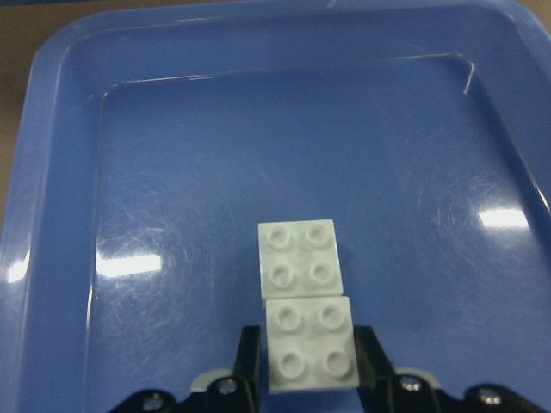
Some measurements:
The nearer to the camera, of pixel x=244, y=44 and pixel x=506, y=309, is pixel x=506, y=309.
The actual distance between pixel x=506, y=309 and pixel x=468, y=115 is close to 10.7 centimeters.
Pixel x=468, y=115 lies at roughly 22.0 centimeters from the camera.
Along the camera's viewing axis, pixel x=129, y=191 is 19.4 centimeters out.
